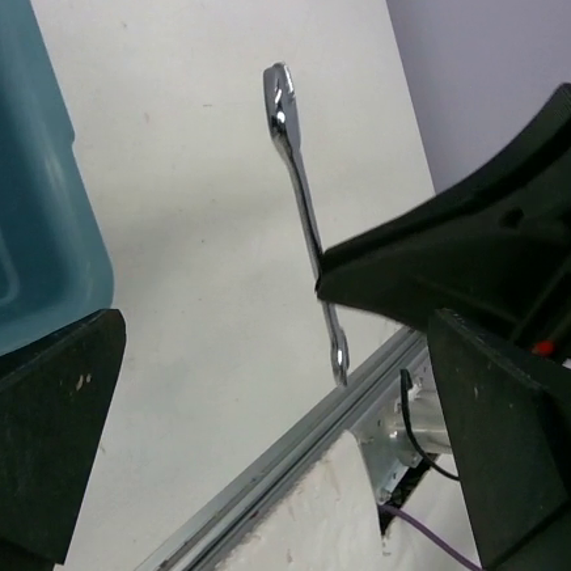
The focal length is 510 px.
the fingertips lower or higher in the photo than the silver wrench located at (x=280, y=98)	Lower.
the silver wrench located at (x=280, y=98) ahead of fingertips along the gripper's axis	6.5cm.
